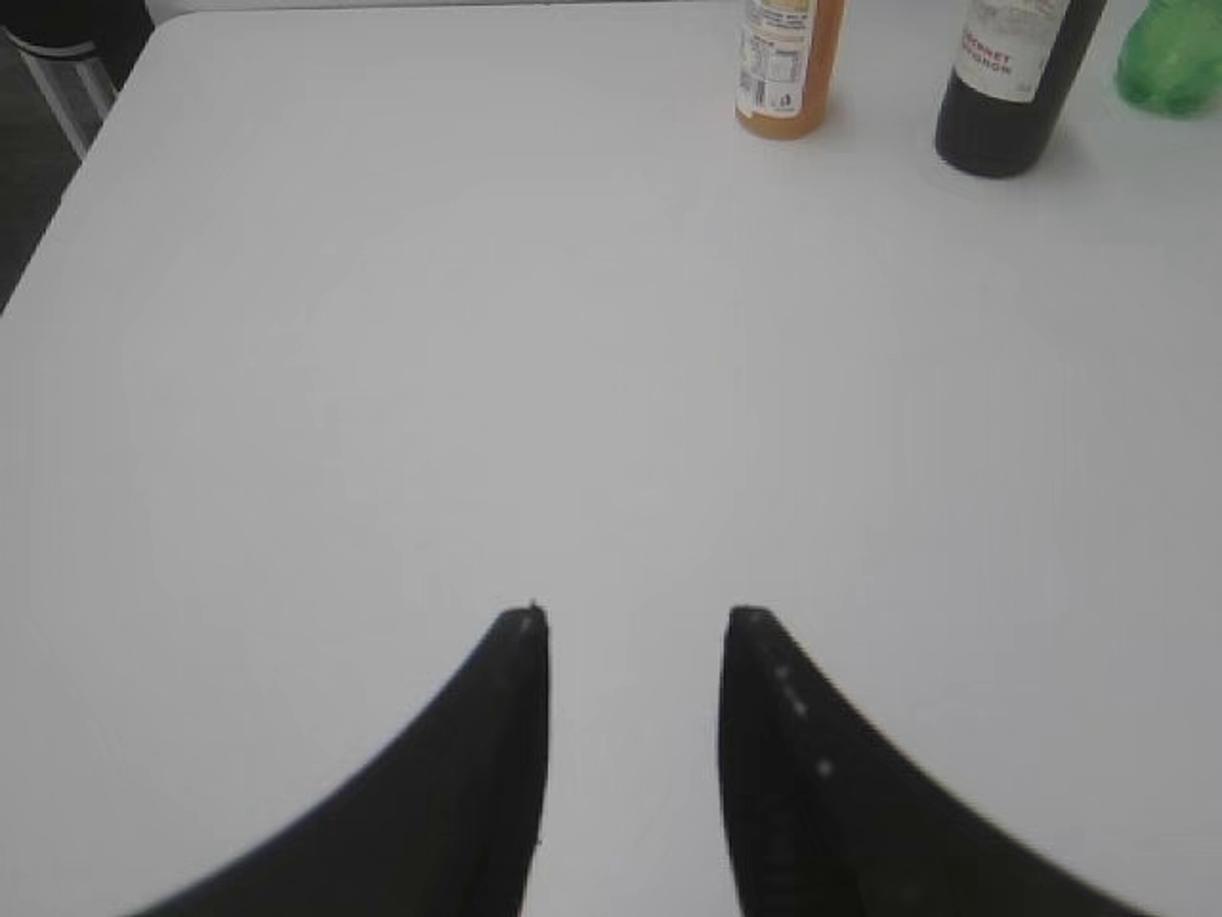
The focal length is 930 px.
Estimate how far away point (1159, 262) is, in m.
0.475
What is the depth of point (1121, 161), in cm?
52.9
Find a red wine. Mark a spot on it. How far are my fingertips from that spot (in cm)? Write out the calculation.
Where the fingertips would meet: at (634, 685), depth: about 12.0 cm
Red wine: at (1024, 46), depth: about 45.0 cm
Forward = object depth - fingertip depth = 45.0 - 12.0 = 33.0 cm
Right of the fingertips: about 19.2 cm
Down from the fingertips: about -21.6 cm
Straight-line distance = sqrt(forward^2 + right^2 + down^2) = sqrt(33.0^2 + 19.2^2 + (-21.6)^2) = 43.9 cm
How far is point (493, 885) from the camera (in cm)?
8.1
